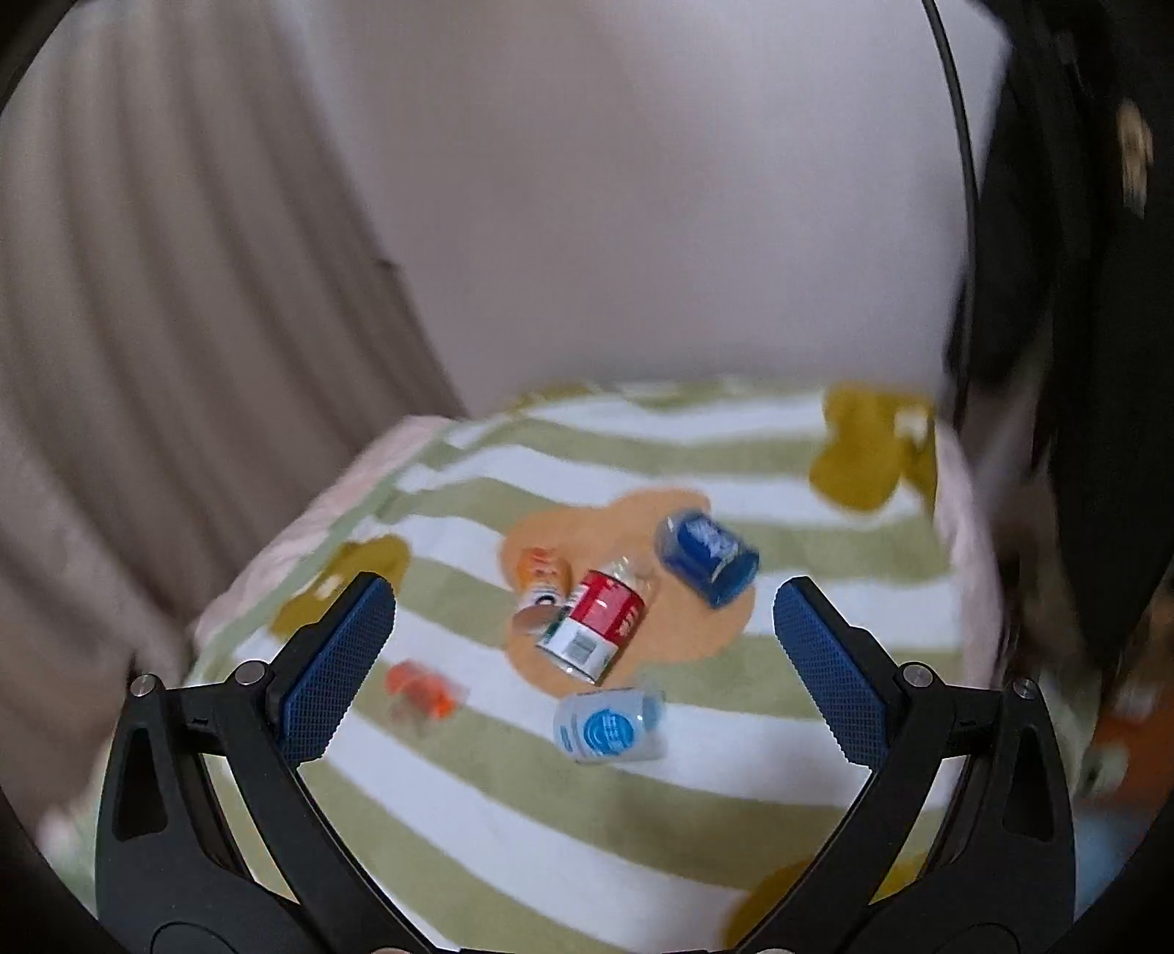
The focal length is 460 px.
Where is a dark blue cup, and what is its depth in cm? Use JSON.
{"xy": [709, 558], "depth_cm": 36.1}
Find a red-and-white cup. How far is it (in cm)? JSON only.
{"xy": [595, 624], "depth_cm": 36.0}
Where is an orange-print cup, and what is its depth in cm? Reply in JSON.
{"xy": [540, 569], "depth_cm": 43.4}
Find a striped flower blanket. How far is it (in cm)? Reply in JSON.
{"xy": [514, 808], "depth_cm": 27.6}
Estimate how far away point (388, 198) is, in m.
0.835
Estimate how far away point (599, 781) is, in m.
0.282
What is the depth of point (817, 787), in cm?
21.8
